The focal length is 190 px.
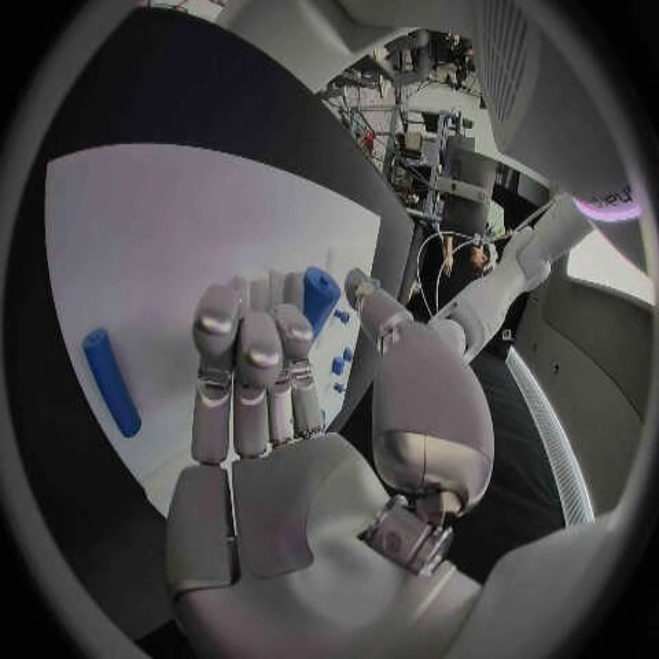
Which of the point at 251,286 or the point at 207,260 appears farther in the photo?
the point at 251,286

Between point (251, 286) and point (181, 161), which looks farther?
point (251, 286)

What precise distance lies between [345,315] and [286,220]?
0.436 ft

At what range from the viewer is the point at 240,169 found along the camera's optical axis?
9.6 centimetres

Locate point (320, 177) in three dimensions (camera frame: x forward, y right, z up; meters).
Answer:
(0.159, -0.004, 0.119)

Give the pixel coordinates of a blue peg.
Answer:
(320, 293)

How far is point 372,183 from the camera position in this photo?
0.25 metres

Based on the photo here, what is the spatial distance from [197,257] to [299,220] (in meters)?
0.09

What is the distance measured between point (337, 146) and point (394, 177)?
1.28m

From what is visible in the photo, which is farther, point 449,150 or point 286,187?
point 449,150

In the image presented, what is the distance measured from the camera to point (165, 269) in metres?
0.08

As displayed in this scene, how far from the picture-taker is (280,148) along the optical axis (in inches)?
4.47

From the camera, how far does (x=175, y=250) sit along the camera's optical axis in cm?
8.0

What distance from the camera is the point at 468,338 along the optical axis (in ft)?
1.04

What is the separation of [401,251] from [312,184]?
1.518ft

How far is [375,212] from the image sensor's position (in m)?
0.29

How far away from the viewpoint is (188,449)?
0.12 meters

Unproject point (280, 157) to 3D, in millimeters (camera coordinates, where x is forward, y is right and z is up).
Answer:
(116, -34, 105)
